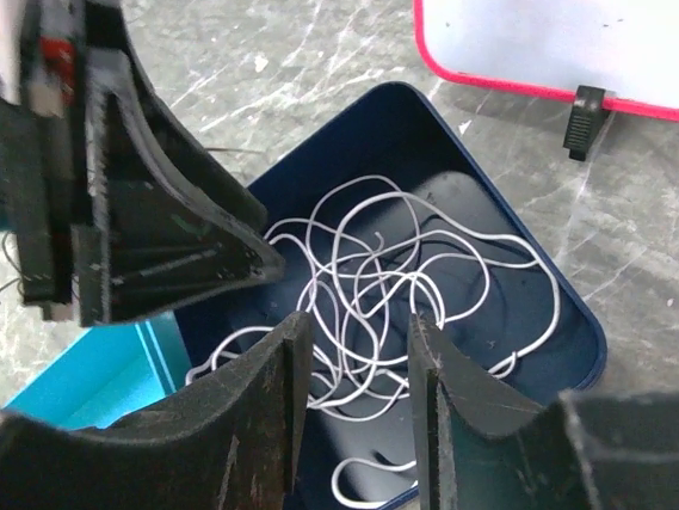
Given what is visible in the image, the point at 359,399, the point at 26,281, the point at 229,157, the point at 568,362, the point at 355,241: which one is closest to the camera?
the point at 26,281

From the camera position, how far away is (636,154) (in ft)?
0.860

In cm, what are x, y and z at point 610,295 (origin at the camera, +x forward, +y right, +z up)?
(25.0, 13.6, -2.0)

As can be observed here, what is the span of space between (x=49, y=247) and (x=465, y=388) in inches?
5.95

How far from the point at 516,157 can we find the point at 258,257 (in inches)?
6.37

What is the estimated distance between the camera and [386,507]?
0.215 meters

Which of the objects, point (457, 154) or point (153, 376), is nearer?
point (457, 154)

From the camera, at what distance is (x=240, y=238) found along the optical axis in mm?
219

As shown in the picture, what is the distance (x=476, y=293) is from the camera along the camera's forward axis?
27.9cm

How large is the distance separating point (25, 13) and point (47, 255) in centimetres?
7.3

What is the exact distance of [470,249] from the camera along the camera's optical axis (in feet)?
0.898

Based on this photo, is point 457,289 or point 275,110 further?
point 275,110

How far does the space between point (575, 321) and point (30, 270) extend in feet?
0.764

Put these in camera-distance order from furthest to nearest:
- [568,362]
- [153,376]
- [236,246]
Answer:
1. [153,376]
2. [568,362]
3. [236,246]

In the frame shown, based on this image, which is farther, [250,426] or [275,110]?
[275,110]

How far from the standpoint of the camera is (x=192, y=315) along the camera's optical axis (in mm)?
313

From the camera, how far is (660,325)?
0.236 metres

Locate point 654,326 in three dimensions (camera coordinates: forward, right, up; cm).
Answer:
(23.7, 15.2, -3.5)

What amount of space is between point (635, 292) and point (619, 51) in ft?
0.379

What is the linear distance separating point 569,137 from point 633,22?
0.057 m

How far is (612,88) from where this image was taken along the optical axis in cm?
24.4

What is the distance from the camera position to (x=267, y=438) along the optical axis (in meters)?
0.091

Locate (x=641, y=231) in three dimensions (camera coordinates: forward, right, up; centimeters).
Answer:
(25.1, 15.4, 1.2)
